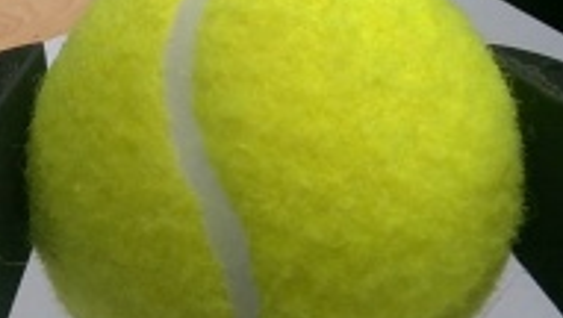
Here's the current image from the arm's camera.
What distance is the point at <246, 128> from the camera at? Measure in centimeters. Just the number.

7.1

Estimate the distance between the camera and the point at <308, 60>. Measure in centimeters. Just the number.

7.3

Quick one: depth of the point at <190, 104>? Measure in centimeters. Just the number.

7.2

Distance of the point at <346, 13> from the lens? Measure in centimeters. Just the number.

7.7

